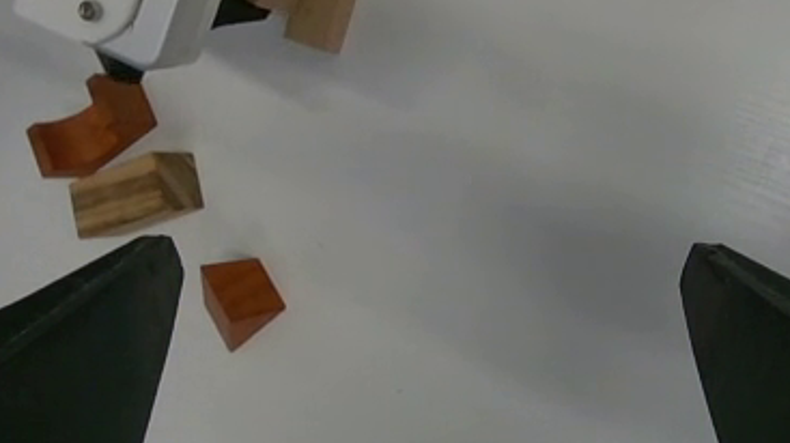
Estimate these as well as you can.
Question: To get the reddish arch out of the picture by the longest sideways route, do I slide it left or right?
1: left
2: right
Answer: 2: right

Question: Which way, right or left, should the view swing so the shot moves off the reddish arch and onto the reddish wedge?
1: left
2: right
Answer: 2: right

Question: Which side of the frame should the arm head for if it wants to avoid the reddish wedge: left or right?
1: left
2: right
Answer: 2: right

Question: Starting a slow downward pan at the top of the picture, which would a viewer see before the other: the reddish arch or the reddish wedge?
1: the reddish wedge
2: the reddish arch
Answer: 2: the reddish arch

Question: If this photo were turned upside down, which would then appear lower in it: the striped tan block near [136, 194] or the reddish wedge?
1: the reddish wedge
2: the striped tan block
Answer: 2: the striped tan block

